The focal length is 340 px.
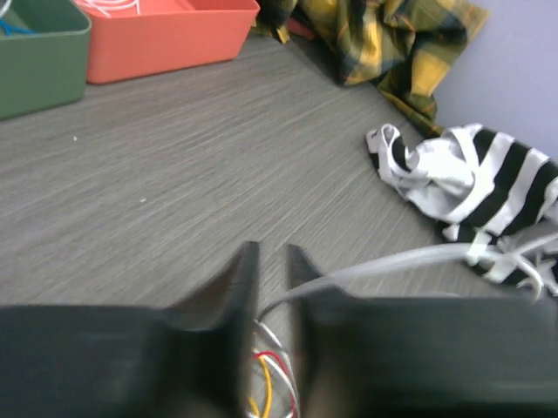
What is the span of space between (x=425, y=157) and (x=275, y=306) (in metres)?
0.23

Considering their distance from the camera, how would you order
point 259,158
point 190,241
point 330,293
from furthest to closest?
point 259,158
point 190,241
point 330,293

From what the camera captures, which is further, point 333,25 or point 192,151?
point 333,25

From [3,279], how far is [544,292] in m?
0.52

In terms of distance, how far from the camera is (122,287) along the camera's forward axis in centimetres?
19.6

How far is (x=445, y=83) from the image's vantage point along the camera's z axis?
1.669 ft

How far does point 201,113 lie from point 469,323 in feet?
0.99

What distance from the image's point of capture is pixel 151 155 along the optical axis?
25.6 centimetres

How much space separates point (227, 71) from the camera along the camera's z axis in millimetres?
358

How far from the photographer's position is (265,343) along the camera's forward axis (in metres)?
0.22

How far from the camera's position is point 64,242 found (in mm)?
194

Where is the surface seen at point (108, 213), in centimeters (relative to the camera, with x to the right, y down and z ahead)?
(-10.8, 0.2, 21.6)

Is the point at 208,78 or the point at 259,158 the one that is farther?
the point at 208,78

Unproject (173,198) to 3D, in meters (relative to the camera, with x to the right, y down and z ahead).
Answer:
(-0.076, -0.009, 0.244)

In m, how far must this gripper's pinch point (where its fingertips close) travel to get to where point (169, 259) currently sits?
0.10

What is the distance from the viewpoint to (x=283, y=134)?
0.34 metres

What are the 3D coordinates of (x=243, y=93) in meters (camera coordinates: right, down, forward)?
(-0.037, -0.121, 0.351)

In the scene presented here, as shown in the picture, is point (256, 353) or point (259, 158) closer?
point (256, 353)

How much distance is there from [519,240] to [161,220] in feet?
1.15

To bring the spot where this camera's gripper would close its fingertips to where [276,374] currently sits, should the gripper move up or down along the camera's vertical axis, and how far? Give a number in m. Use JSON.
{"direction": "down", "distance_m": 0.083}

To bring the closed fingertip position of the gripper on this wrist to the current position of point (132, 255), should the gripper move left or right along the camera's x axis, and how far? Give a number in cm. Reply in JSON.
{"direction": "left", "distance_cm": 8.7}

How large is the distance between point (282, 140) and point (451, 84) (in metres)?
0.32

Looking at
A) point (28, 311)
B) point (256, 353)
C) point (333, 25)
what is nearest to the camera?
point (28, 311)

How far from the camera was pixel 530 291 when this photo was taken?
403 millimetres

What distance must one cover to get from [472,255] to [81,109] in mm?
387

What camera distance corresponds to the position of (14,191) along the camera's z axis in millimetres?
196

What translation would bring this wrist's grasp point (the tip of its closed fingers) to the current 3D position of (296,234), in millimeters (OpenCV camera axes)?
(17, 1, 131)
